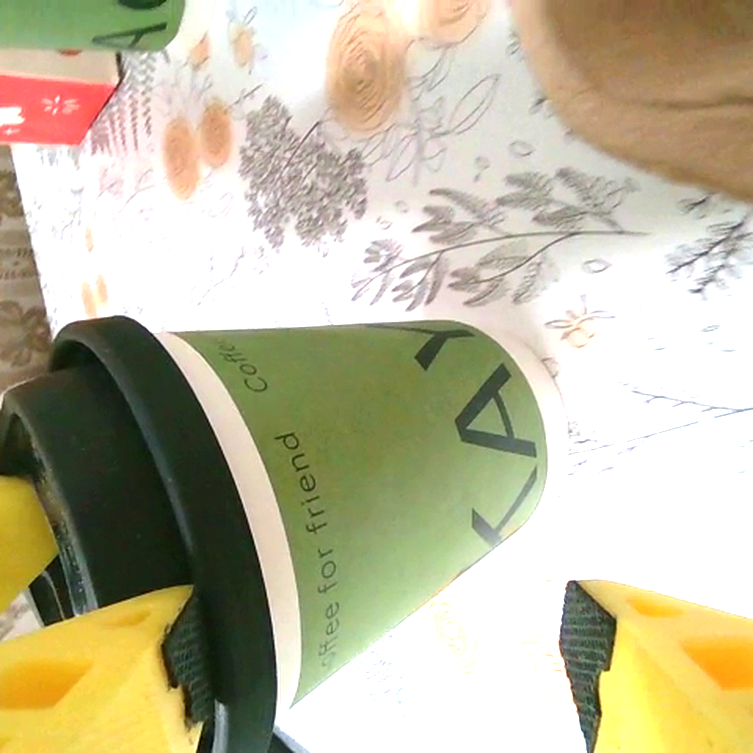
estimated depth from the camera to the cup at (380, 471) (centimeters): 11.2
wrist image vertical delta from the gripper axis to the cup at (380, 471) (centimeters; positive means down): -0.8
